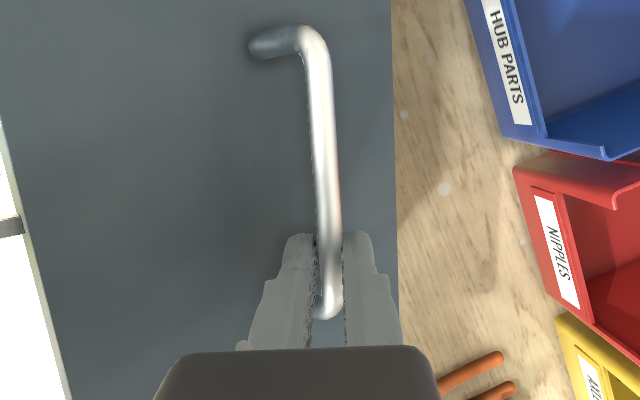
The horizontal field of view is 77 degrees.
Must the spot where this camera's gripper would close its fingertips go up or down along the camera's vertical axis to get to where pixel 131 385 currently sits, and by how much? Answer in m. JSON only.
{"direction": "down", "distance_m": 0.047}

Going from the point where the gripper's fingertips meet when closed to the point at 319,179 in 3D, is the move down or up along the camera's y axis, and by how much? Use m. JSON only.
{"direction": "up", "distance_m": 0.029}

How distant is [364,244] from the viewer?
15.0 cm

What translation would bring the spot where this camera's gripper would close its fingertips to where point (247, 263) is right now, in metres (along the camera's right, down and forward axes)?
(-0.036, 0.007, 0.008)

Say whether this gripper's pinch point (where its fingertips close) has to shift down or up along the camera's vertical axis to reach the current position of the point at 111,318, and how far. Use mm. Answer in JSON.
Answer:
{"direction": "down", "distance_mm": 20}

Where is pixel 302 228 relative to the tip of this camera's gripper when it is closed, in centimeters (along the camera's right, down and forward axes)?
(-1.2, -0.7, 2.7)

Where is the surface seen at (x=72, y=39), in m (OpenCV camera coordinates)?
(-0.075, -0.049, 0.121)

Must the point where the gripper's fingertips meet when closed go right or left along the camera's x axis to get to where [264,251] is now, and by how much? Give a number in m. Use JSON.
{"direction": "left", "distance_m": 0.029}

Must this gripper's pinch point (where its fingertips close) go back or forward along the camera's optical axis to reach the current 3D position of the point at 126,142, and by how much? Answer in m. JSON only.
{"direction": "back", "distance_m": 0.032}

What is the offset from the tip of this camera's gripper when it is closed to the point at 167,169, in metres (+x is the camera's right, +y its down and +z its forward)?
(-0.059, -0.032, -0.021)

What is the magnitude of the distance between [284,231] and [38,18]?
117 millimetres

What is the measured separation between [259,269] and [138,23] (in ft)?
0.35

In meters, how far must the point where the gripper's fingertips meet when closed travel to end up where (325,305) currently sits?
0.02

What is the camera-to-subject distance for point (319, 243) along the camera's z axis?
0.16 metres

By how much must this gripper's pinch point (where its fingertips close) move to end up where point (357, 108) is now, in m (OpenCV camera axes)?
(0.016, -0.069, 0.043)

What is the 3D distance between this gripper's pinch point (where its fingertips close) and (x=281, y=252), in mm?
30

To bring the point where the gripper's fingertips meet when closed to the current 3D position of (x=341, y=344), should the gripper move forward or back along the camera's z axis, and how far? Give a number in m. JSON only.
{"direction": "forward", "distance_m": 0.059}

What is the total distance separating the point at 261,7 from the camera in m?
0.16

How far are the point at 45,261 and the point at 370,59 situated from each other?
17.0 cm

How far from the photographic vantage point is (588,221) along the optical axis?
1.279 ft
